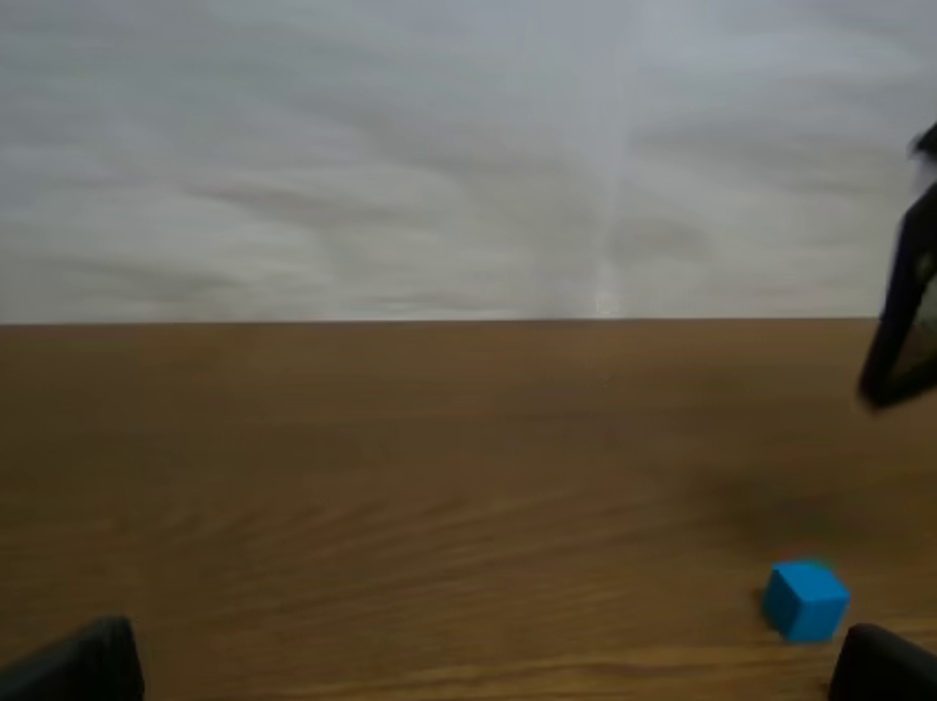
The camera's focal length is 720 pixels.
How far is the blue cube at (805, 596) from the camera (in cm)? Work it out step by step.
Real size ~ 3.8 cm
Opposite edges: (805, 561), (805, 642)
Size in the image = 642 - 561 = 81 px
Depth = focal length * real size / size in the image = 720 * 3.8 / 81 = 33.8 cm
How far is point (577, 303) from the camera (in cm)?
67.1
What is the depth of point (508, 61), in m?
0.555
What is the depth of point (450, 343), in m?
0.608
